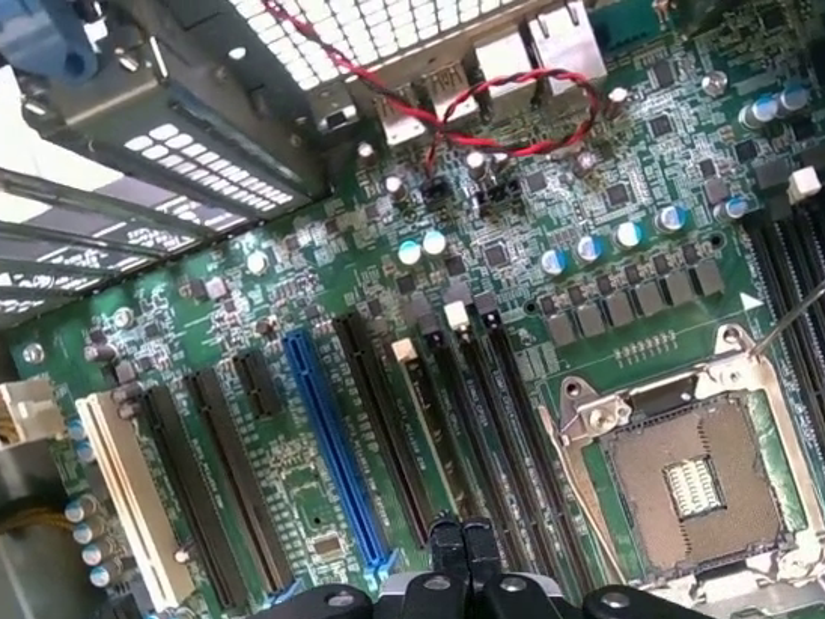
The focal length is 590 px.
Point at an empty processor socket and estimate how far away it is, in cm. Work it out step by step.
Location: (691, 490)
Edge pixels: (590, 510), (800, 442)
Size in the image = √((800 − 590)² + (510 − 442)²) = 221 px
Actual size ≈ 7.6 cm
Distance = focal length × actual size ÷ size in the image = 590 × 7.6 ÷ 221 = 20.3 cm
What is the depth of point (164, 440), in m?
0.221
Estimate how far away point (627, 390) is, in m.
0.204
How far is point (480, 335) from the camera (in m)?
0.213
